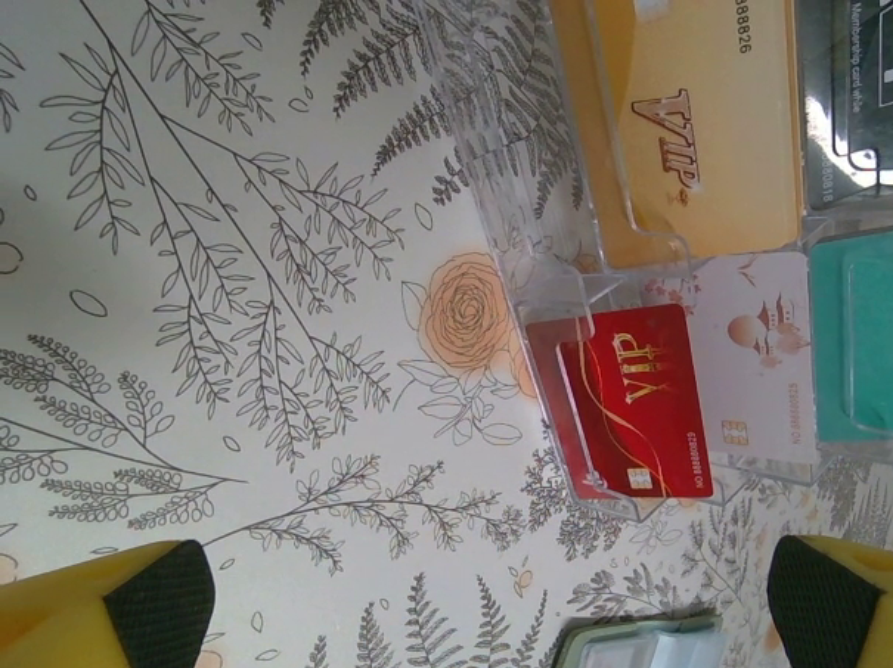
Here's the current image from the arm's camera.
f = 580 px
1. Which direction, right or left, in the image should the teal card at (877,291) be carried to place it onto the red VIP card at (628,376)?
a) left b) right
a
2. Gripper's leading side when heading for the red VIP card at (628,376), camera view: left or right?
a) left b) right
b
